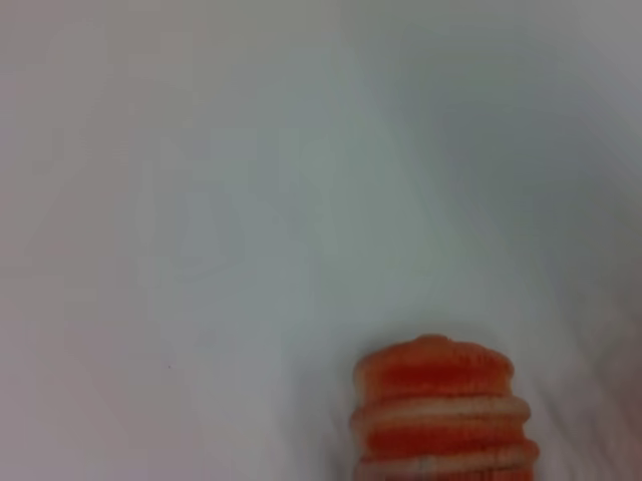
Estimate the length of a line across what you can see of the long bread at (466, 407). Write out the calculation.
True size ≈ 5.9 cm
Endpoints: (356, 407), (529, 407)
Size in pixels = 529 - 356 = 173 px
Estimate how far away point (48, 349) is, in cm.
21.8
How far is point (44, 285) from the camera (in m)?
0.23
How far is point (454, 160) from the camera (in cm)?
26.9
